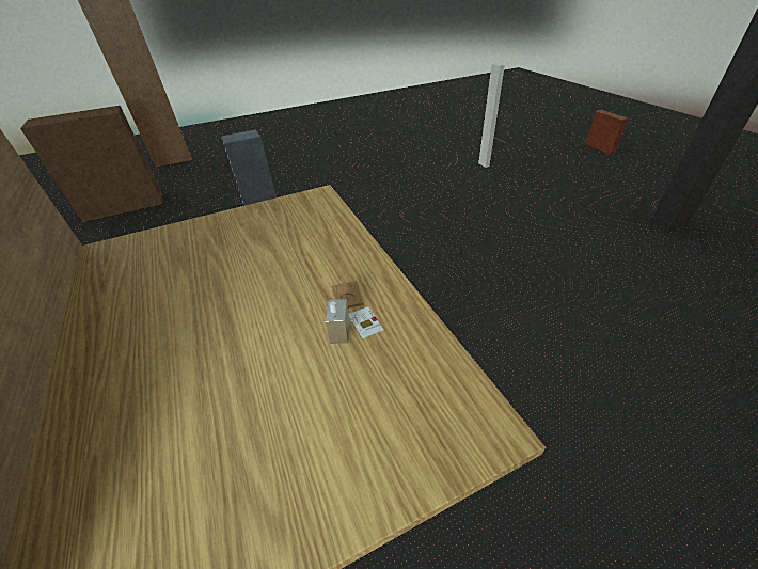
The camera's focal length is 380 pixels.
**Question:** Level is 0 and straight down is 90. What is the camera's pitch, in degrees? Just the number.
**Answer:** 41

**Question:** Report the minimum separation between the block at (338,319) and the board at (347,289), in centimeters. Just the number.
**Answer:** 4

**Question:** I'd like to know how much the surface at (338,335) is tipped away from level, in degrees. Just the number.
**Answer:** 90

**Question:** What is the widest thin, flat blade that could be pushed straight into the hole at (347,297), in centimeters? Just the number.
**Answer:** 3

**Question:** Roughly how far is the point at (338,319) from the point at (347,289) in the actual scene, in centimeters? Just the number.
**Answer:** 18

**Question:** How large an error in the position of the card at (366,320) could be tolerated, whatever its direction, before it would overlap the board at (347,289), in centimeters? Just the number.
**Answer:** 1

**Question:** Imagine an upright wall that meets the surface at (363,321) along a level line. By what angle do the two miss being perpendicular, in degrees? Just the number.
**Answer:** 0

